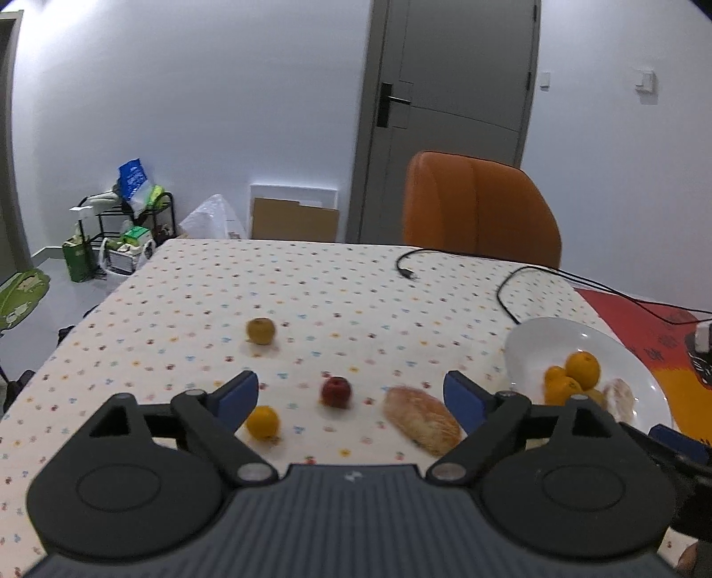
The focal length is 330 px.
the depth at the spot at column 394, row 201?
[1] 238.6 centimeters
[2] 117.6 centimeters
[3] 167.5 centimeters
[3]

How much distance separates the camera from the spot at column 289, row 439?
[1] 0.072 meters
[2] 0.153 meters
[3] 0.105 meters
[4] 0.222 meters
[4]

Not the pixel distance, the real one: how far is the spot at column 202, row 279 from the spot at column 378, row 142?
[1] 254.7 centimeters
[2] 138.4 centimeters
[2]

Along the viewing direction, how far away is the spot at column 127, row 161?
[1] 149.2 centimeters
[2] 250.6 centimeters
[1]

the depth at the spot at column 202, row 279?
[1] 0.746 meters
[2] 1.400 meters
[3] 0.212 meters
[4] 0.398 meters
[4]

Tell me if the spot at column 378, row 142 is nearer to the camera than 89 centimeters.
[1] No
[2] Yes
[1]

